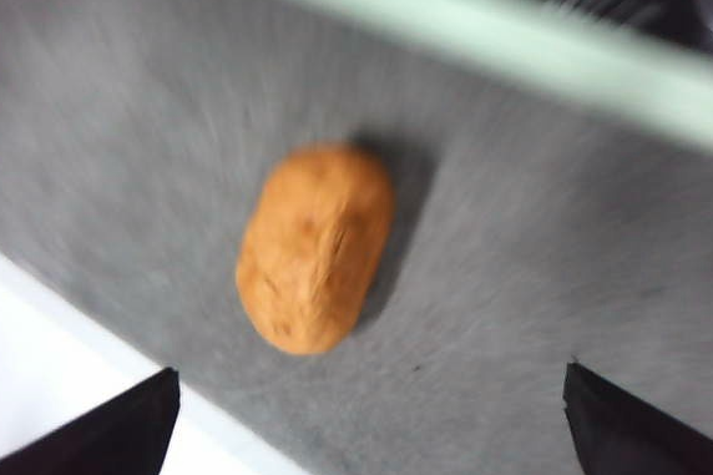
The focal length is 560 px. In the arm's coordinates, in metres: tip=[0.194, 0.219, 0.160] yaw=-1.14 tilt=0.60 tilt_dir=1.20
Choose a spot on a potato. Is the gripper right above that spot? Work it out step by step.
Potato: pixel (320, 221)
Where the gripper would land: (502, 332)
Gap right in the image ≈ -0.061 m
Gap up in the image ≈ 0.045 m
Image right, in the arm's axes = (cos(yaw), sin(yaw)) = (cos(-1.14), sin(-1.14)) = (0.418, -0.909)
Image up, in the arm's axes = (-sin(yaw), cos(yaw)) = (0.909, 0.418)
Move = gap right × image right + gap up × image up = -0.061 × (0.418, -0.909) + 0.045 × (0.909, 0.418) = (0.015, 0.074) m
Target = tip + move = (0.194, 0.219) + (0.015, 0.074) = (0.209, 0.293) m
Length of the move = √(0.015² + 0.074²) = 0.076 m
Lined up (within 0.02 m)? 0.076 ≥ 0.02, so no
